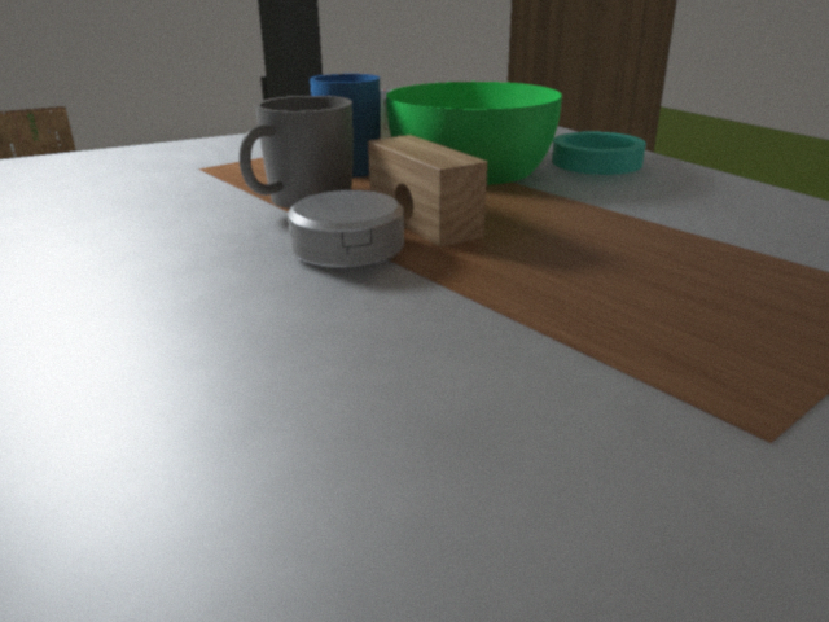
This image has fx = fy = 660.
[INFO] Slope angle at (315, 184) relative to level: 85 degrees
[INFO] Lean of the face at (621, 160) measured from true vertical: 0 degrees
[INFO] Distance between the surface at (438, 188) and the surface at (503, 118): 159 millimeters
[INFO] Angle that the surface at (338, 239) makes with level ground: 90 degrees
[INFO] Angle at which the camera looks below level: 27 degrees
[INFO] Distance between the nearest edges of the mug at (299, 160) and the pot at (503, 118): 55 millimeters
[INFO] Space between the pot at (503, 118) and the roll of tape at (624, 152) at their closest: 12 millimeters
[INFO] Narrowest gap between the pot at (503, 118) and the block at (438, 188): 41 millimeters
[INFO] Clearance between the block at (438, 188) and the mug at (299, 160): 27 millimeters
